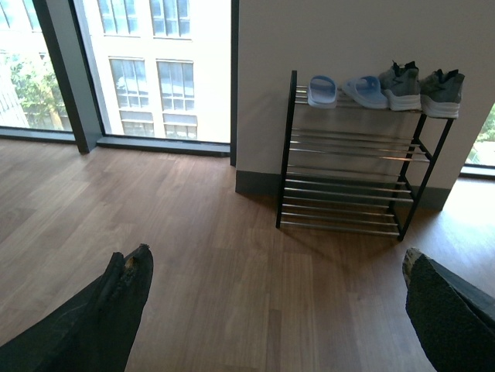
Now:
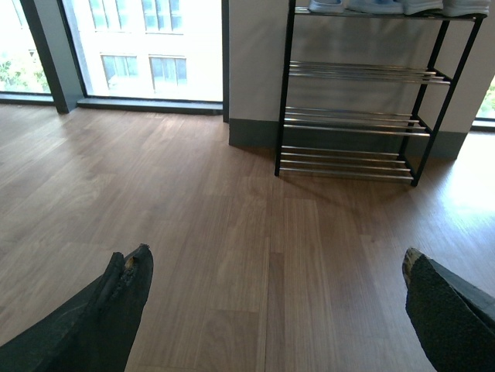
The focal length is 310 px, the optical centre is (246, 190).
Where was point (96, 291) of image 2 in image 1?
on the gripper
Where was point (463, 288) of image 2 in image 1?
on the gripper
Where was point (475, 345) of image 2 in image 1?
on the gripper
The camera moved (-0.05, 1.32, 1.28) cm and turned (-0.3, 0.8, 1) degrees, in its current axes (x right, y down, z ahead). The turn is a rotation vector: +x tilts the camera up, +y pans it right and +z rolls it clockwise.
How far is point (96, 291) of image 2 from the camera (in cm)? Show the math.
Match in image 1: it moves with the camera, so can't triangulate
Depth by eye ≈ 7.4 cm
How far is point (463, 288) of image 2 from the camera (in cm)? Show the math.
Match in image 1: it moves with the camera, so can't triangulate
Depth by eye ≈ 7.7 cm
